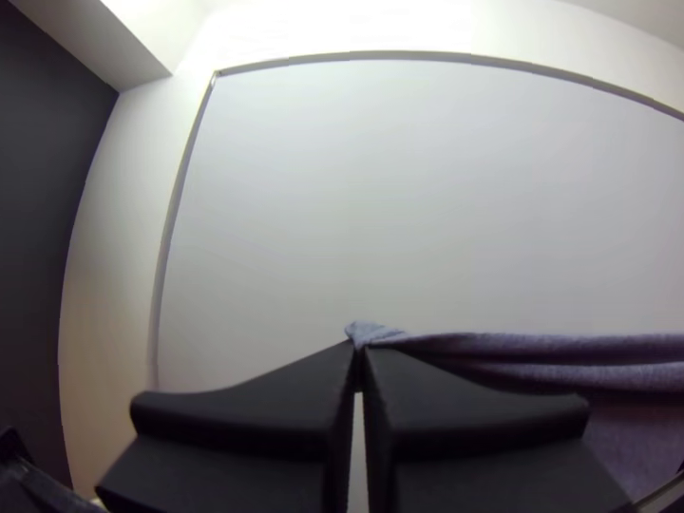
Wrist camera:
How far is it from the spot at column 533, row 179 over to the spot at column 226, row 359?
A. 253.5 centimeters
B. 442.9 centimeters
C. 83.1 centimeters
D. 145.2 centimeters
C. 83.1 centimeters
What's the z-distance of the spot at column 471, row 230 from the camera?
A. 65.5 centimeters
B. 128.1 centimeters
A. 65.5 centimeters
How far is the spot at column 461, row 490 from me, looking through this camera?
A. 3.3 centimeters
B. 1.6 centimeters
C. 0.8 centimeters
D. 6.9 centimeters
A. 3.3 centimeters
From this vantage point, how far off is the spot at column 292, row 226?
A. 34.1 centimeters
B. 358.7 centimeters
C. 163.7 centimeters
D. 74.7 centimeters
D. 74.7 centimeters
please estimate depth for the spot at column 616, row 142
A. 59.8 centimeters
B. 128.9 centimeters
A. 59.8 centimeters
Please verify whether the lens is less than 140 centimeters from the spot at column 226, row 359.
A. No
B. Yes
B. Yes
